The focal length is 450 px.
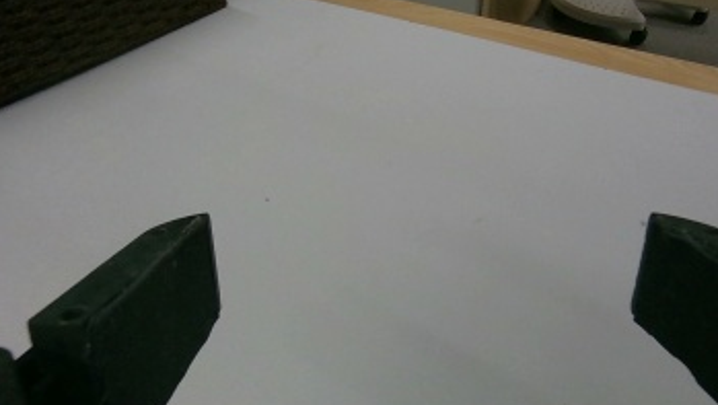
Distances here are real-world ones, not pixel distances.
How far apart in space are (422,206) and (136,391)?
22.0cm

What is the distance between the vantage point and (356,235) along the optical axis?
26.3 centimetres

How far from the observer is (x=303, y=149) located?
327 millimetres

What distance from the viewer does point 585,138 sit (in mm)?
308

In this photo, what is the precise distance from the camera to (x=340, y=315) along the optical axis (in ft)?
0.738

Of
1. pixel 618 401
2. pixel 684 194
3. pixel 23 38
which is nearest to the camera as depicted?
pixel 618 401

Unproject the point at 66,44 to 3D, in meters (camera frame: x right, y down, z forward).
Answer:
(-0.264, -0.144, 0.417)

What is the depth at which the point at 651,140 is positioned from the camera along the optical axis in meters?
0.301

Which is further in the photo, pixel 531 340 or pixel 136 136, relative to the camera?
pixel 136 136

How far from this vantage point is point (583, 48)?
0.435m

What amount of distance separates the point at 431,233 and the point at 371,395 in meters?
0.099

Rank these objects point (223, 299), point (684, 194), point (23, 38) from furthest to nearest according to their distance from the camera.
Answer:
point (23, 38) > point (684, 194) > point (223, 299)

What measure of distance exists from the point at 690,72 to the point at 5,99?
1.973 feet

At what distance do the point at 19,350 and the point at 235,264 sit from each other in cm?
10.8

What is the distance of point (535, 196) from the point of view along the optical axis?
0.272m

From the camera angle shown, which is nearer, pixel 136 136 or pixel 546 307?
pixel 546 307

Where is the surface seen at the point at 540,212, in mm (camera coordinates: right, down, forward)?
(109, 6, 262)

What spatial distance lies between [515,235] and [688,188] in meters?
0.120

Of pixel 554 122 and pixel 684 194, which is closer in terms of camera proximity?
pixel 684 194

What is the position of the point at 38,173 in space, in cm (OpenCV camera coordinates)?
(-22.9, -2.1, 33.1)

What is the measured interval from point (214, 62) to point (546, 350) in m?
0.382

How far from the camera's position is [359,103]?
0.365 metres

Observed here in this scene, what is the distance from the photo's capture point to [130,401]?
68mm
